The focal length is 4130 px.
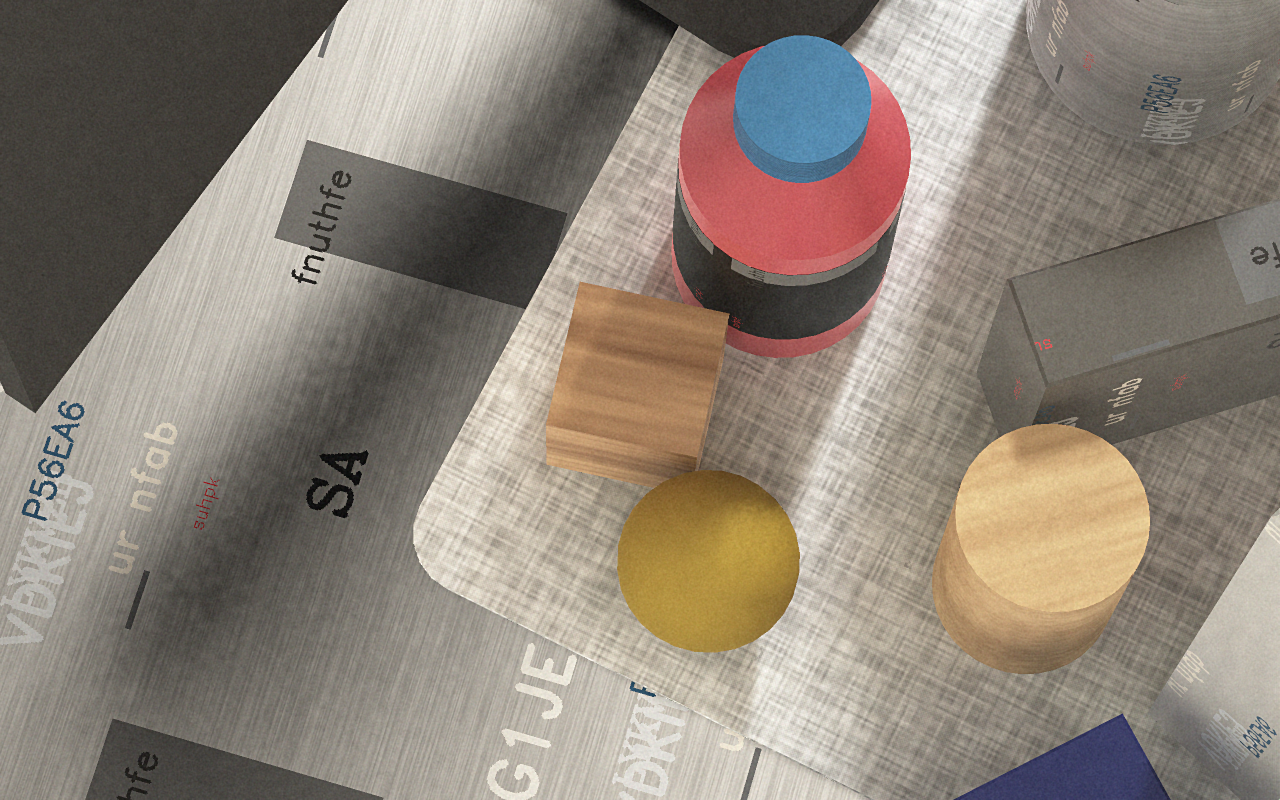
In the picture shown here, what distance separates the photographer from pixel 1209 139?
102.1cm

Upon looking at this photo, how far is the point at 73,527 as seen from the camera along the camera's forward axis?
0.989 m

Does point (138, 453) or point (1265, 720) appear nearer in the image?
point (1265, 720)

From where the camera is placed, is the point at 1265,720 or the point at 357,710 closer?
the point at 1265,720

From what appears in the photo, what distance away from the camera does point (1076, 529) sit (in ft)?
3.042

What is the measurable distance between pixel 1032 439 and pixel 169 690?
214 mm

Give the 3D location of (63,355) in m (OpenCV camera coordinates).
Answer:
(-0.123, -0.010, 0.883)

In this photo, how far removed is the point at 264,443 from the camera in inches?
39.21

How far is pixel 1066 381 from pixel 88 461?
0.784ft

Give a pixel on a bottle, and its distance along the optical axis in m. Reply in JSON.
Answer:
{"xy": [789, 195], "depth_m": 0.920}

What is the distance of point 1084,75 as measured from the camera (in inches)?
39.08

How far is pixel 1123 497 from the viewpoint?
93.0 cm

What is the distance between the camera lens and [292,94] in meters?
1.022

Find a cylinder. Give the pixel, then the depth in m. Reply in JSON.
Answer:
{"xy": [1039, 548], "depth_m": 0.926}

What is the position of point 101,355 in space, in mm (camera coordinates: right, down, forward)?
(-131, -11, 1002)

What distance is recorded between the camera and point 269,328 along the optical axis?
1004 millimetres

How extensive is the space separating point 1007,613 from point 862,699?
2.35 inches

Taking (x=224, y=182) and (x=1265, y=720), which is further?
(x=224, y=182)

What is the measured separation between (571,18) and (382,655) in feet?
0.553
